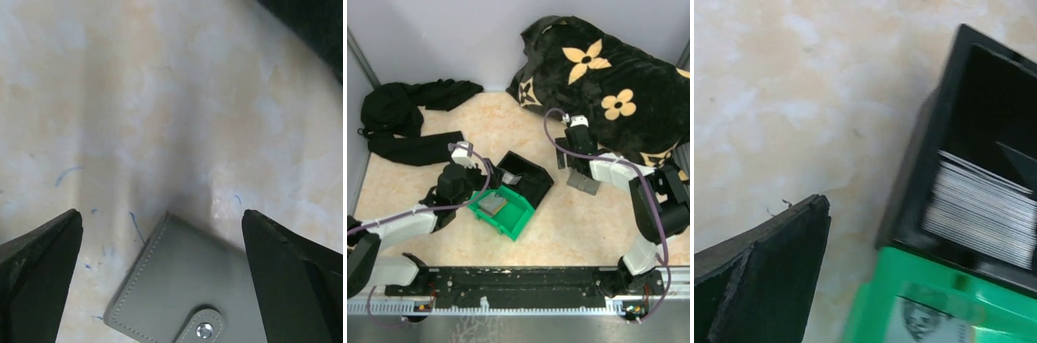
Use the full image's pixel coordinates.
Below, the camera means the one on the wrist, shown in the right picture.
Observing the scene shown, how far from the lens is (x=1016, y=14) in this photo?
31.9 cm

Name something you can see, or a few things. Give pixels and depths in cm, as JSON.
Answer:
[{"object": "card", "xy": [930, 338], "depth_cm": 21.3}]

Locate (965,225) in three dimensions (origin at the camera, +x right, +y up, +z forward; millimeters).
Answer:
(43, -24, 175)

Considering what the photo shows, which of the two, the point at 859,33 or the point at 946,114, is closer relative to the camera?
the point at 946,114

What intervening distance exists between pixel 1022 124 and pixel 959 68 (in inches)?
3.21

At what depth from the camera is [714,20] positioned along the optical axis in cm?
25.9

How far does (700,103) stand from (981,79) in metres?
0.156

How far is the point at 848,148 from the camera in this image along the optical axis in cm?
25.5

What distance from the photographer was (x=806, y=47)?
10.54 inches

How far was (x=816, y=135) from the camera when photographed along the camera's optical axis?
0.831 feet

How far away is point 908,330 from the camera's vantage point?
0.211m

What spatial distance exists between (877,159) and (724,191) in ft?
0.282

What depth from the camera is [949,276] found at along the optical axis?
16.7cm

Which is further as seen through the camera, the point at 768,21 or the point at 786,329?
the point at 768,21

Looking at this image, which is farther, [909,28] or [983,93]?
[909,28]

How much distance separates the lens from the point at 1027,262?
17.7 cm

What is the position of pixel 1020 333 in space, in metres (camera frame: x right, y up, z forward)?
(0.088, -0.092, 0.224)

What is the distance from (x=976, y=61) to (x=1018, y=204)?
0.080 m
